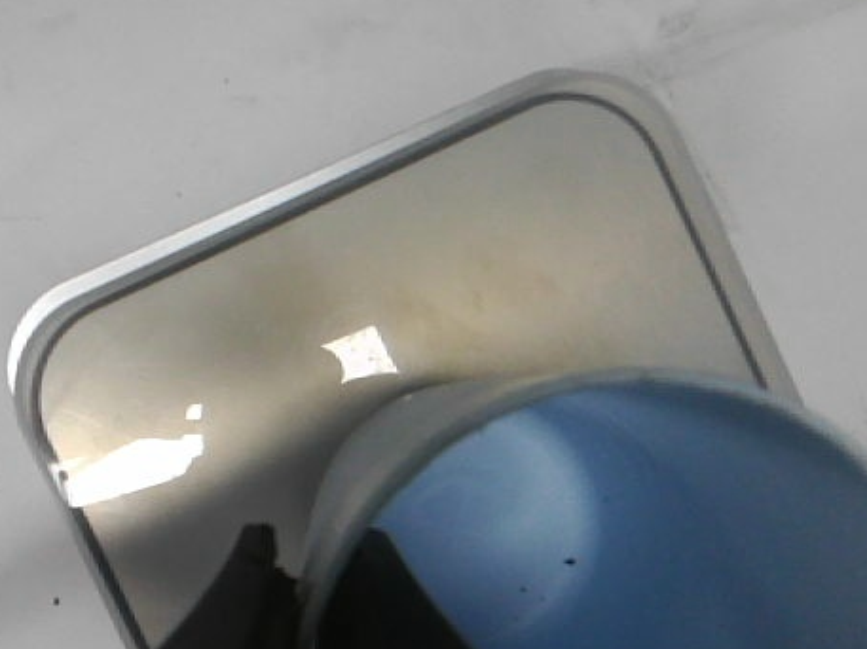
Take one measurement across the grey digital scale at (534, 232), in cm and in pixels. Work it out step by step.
True size ≈ 14.1 cm
Edge pixels: (58, 495), (714, 214)
Size in the image = √((714 - 58)² + (495 - 214)²) = 714 px
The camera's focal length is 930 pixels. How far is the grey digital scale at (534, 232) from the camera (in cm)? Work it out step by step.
Depth = focal length × true size / size in the image = 930 × 14.1 / 714 = 18.4 cm
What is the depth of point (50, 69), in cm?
21.5
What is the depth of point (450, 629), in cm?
9.6
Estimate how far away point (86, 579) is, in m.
0.215
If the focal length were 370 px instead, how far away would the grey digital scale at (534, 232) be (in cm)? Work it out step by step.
Depth = focal length × true size / size in the image = 370 × 14.1 / 714 = 7.3 cm
